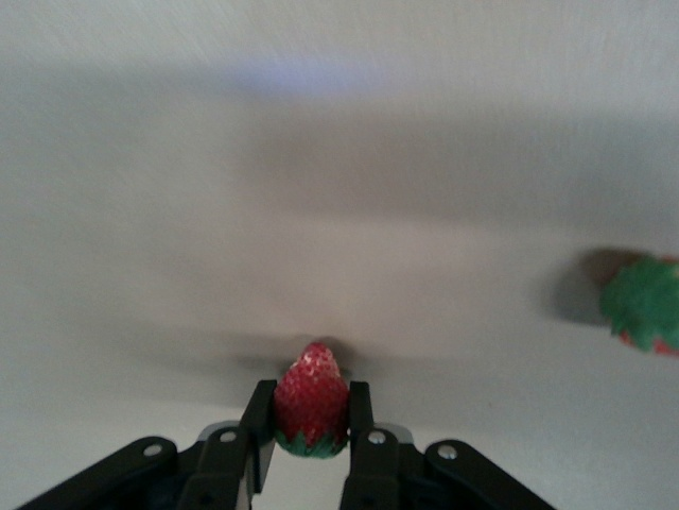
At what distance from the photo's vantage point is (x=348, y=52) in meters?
0.113

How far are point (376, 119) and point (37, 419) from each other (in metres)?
0.189

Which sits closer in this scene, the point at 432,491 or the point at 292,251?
the point at 432,491

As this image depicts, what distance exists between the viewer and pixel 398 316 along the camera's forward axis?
147 millimetres

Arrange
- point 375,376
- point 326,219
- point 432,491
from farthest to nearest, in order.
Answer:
1. point 375,376
2. point 326,219
3. point 432,491

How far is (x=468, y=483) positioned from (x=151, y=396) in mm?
130

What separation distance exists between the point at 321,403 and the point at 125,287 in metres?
0.082

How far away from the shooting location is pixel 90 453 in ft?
0.602

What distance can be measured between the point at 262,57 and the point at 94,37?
1.87 inches

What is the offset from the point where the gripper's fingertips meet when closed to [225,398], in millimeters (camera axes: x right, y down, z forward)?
(-37, -2, 3)

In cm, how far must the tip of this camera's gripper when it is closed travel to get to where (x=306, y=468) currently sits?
3.9

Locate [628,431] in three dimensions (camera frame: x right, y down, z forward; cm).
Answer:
(11.6, 7.1, 16.4)

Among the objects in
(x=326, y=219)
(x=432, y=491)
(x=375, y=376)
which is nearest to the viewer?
(x=432, y=491)

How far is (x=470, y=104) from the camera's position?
11.7 cm

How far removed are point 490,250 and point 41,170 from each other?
14.8cm

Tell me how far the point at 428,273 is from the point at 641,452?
0.124 meters

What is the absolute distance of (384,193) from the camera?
0.424 ft

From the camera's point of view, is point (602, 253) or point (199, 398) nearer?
point (602, 253)

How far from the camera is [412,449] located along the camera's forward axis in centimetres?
12.0

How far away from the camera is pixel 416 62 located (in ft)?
0.371

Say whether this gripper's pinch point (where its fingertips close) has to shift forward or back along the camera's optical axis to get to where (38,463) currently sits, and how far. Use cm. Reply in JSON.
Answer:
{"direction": "forward", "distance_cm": 2.4}

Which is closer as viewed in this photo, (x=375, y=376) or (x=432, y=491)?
(x=432, y=491)

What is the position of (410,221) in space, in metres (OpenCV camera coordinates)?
(0.022, -0.011, 0.132)

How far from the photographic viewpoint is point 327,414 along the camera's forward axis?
134 millimetres

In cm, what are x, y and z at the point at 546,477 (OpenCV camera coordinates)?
(8.9, 9.6, 17.7)

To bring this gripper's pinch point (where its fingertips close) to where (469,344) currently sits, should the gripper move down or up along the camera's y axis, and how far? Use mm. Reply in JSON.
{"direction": "up", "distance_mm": 27}

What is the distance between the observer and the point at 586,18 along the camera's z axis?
4.22 inches
